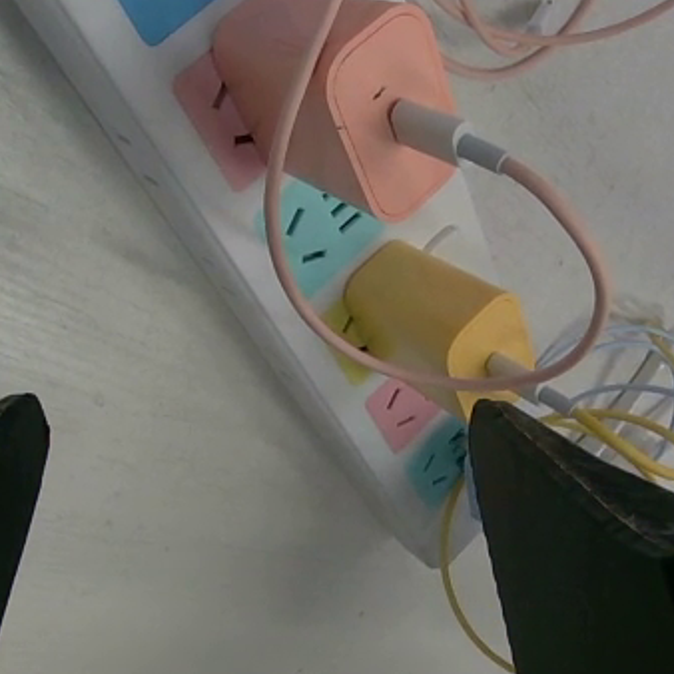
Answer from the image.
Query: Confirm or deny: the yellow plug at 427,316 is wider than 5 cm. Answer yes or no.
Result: no
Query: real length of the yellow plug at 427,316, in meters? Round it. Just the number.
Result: 0.06
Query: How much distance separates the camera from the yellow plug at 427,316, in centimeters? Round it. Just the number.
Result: 21
